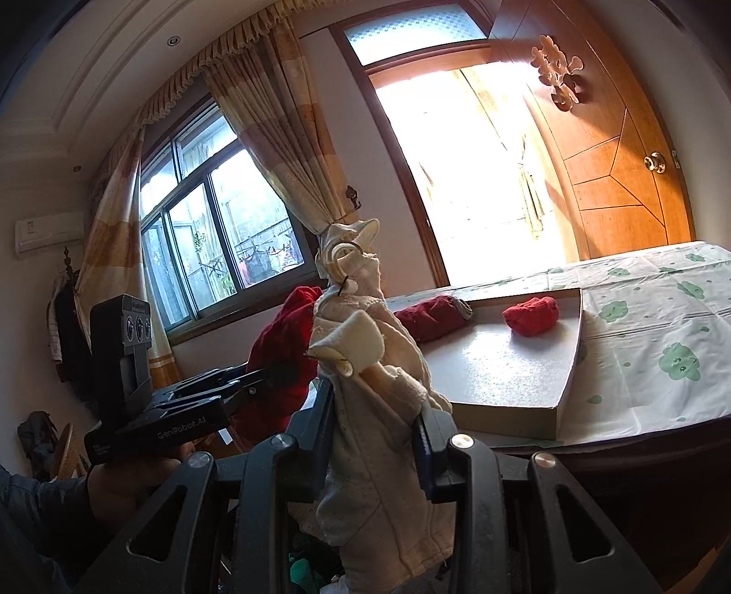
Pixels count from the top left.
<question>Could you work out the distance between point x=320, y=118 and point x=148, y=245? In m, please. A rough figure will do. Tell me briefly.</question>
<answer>I'd say 1.75 m.</answer>
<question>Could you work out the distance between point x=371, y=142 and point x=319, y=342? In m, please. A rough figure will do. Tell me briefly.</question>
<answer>I'd say 1.36 m.</answer>
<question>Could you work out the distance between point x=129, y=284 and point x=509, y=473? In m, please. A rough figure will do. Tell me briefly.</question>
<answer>I'd say 2.13 m.</answer>
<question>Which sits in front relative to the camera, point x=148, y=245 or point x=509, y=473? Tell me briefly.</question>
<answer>Closer: point x=509, y=473</answer>
